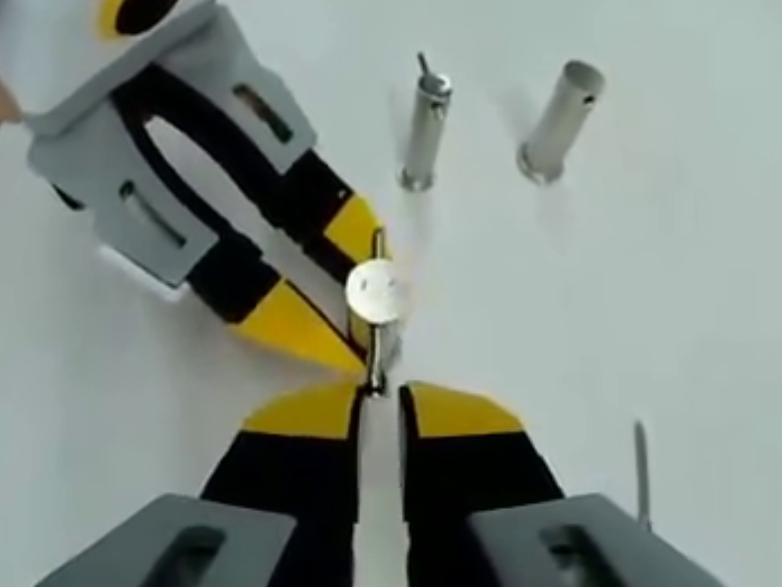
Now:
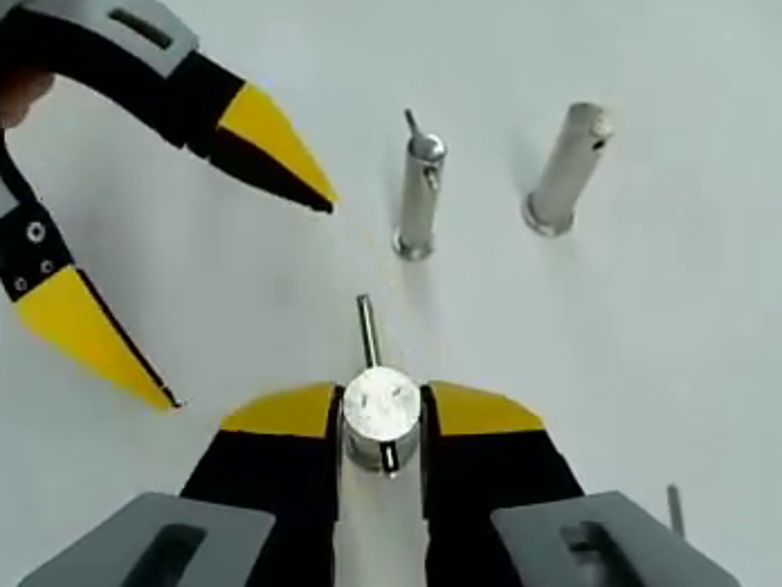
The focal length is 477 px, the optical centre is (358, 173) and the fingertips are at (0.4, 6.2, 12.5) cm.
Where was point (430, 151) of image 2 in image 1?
[438, 88]
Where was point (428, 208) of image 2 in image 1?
[432, 141]
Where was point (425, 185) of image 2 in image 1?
[432, 118]
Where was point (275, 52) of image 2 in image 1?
out of view
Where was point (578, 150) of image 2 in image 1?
[571, 105]
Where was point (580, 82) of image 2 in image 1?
[578, 45]
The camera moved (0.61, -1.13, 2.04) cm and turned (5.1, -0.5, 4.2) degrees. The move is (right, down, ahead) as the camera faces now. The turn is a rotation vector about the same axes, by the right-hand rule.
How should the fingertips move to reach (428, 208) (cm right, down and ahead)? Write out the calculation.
In image 1: (432, 141)
Lens distortion: small
Without the rotation = (432, 141) rotated by (-5.1, 0.5, -4.2) degrees = (435, 178)
Parallax in y = 178 - 208 = -30 px
Pixels from centre = 178 - 173 = 5 px
Depth = (focal length * move down - pixels from centre * move ahead) / parallax = (477 * (-1.13) - 5 * 2.04) / (-30) = (-539.01 - 10.2) / (-30) = -549.21 / (-30) = 18.3 cm
Right of the camera = (x - centre x) * depth / focal length = (428 - 358) * 18.3 / 477 = 2.7 cm
Down from the camera = (y - centre y) * depth / focal length = (208 - 173) * 18.3 / 477 = 1.3 cm
From the fingertips = (right, down, depth) - fingertips = (2.7, 1.3, 18.3) - (0.4, 6.2, 12.5) = (2.3, -4.9, 5.8) cm
Between the fingers? no
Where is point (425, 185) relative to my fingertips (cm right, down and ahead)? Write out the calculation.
In image 1: (432, 118)
Lens distortion: small
Without the rotation = (432, 118) rotated by (-5.1, 0.5, -4.2) degrees = (433, 155)
Parallax in y = 155 - 185 = -30 px
Pixels from centre = 155 - 173 = -18 px
Depth = (focal length * move down - pixels from centre * move ahead) / parallax = (477 * (-1.13) - (-18) * 2.04) / (-30) = (-539.01 - (-36.72)) / (-30) = -502.29 / (-30) = 16.7 cm
Right of the camera = (x - centre x) * depth / focal length = (425 - 358) * 16.7 / 477 = 2.3 cm
Down from the camera = (y - centre y) * depth / focal length = (185 - 173) * 16.7 / 477 = 0.4 cm
From the fingertips = (right, down, depth) - fingertips = (2.3, 0.4, 16.7) - (0.4, 6.2, 12.5) = (1.9, -5.8, 4.2) cm
Between the fingers? no
